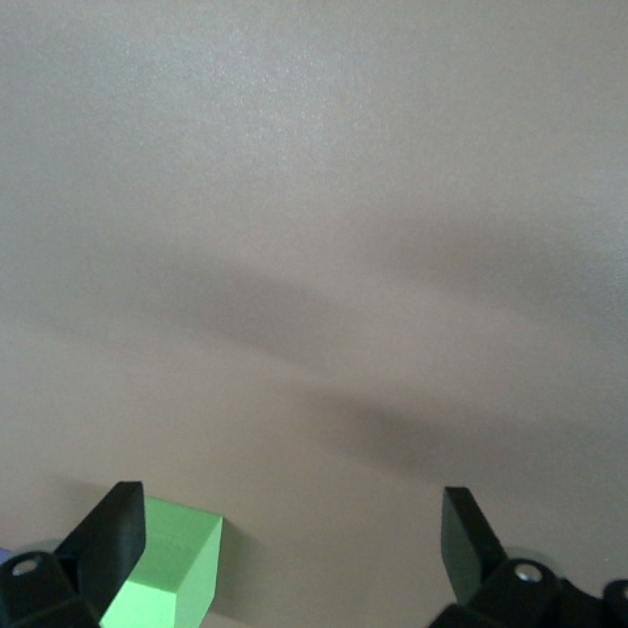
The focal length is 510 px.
In this wrist-cam shot, is the green block at pixel (169, 589) right of the fingers? Yes or no?
No.
Need the vertical delta between the gripper's pointing axis and the green block at pixel (169, 589) in tool coordinates. (in centimetres)
7.3 down
How much farther forward along the tool axis is the green block at pixel (169, 589) than the fingertips? (in centimetres)
6.9
